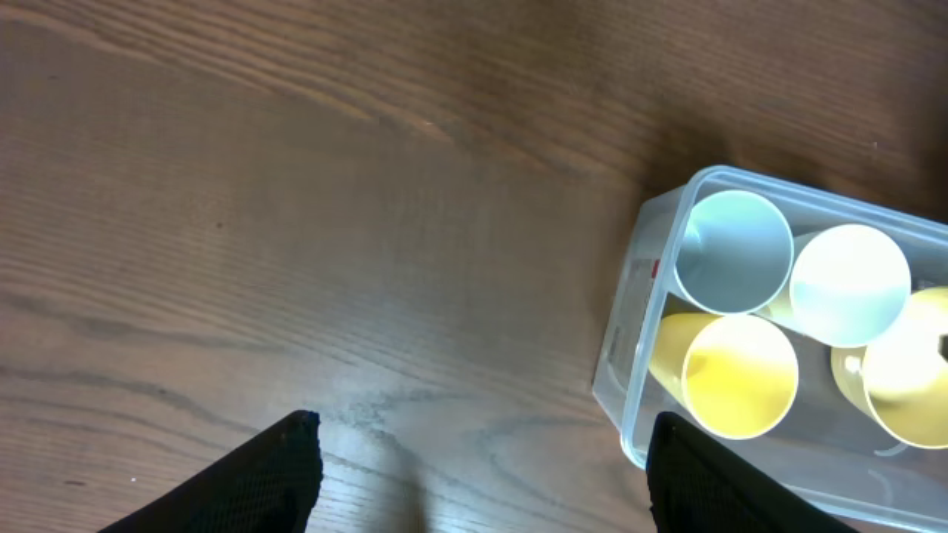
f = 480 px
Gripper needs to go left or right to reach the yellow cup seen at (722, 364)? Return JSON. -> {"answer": "right"}
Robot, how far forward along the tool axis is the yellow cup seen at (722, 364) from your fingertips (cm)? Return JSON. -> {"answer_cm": 19.1}
